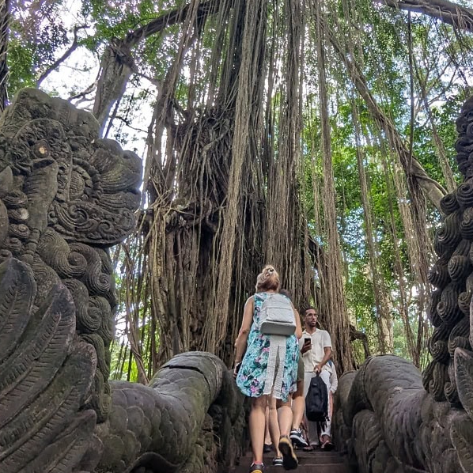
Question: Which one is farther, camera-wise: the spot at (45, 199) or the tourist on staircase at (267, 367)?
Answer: The tourist on staircase at (267, 367).

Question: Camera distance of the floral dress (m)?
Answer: 4.77 m.

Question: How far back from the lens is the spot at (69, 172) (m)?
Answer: 3.09 m.

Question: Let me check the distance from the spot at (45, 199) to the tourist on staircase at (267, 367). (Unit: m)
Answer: 2.42 m.

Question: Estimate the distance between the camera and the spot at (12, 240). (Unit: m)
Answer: 2.78 m.

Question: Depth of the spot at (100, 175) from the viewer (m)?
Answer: 3.19 m.

